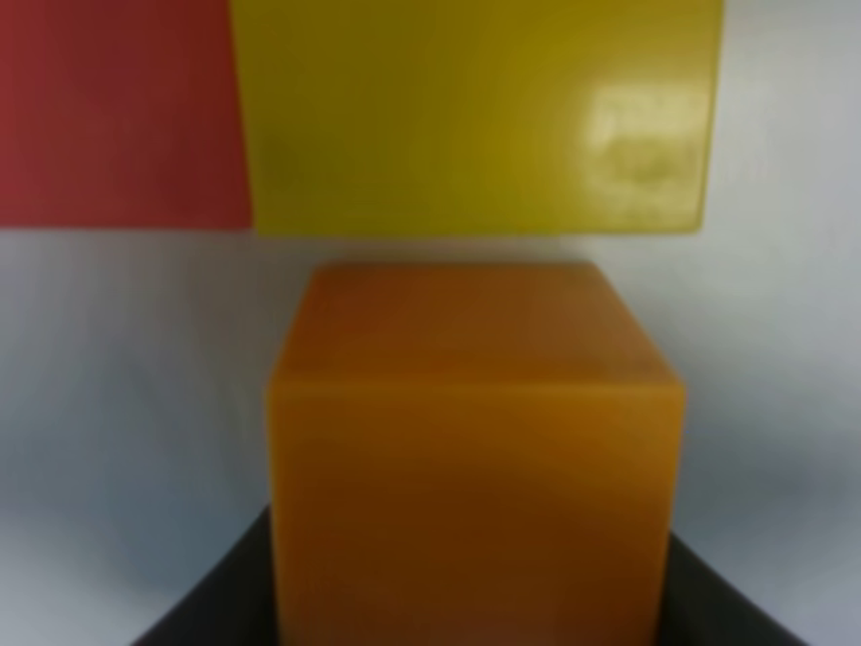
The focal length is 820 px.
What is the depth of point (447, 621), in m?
0.086
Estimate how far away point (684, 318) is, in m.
0.115
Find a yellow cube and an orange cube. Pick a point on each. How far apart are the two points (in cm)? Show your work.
Yellow cube: at (471, 113), depth ≈ 7.1 cm
Orange cube: at (471, 446), depth ≈ 7.9 cm
Difference in the image plane ≈ 3.0 cm
Depth difference = 7.9 - 7.1 = 0.8 cm
Total distance = sqrt(difference in the image plane^2 + depth difference^2) = sqrt(3.0^2 + 0.8^2) = 3.1 cm
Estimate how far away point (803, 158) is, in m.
0.106
